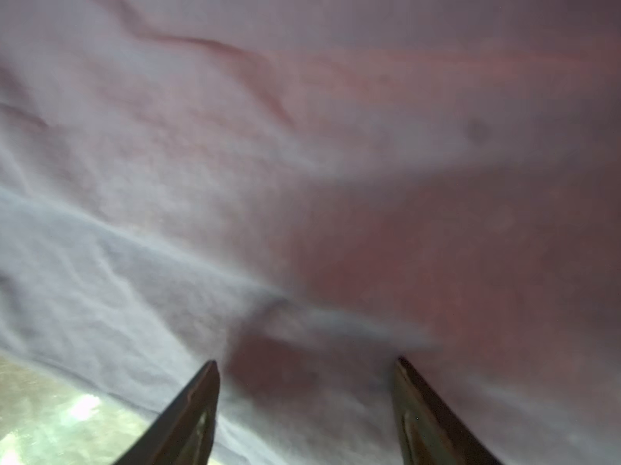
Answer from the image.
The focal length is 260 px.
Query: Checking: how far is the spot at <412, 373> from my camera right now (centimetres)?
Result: I'd estimate 8.6 cm.
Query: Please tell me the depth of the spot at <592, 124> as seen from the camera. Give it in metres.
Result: It's about 0.070 m away.
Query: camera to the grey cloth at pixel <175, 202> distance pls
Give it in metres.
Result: It's about 0.093 m away.
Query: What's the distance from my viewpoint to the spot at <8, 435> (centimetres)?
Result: 16.0 cm from the camera.
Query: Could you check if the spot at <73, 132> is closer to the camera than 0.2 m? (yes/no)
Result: yes
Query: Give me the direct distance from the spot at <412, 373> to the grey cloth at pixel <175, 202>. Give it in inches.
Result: roughly 3.8 in
